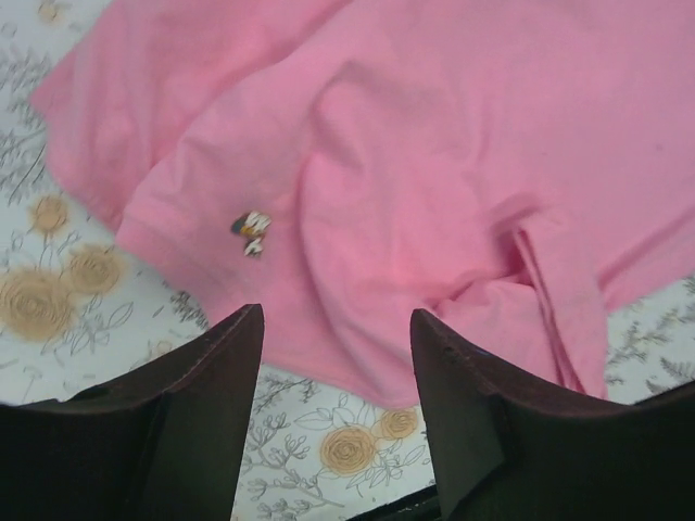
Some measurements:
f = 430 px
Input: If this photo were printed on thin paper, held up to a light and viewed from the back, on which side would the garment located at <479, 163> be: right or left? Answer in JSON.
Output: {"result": "left"}
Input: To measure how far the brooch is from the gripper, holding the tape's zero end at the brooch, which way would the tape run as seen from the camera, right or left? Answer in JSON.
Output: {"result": "right"}
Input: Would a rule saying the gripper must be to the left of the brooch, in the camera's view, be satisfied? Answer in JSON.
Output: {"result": "no"}
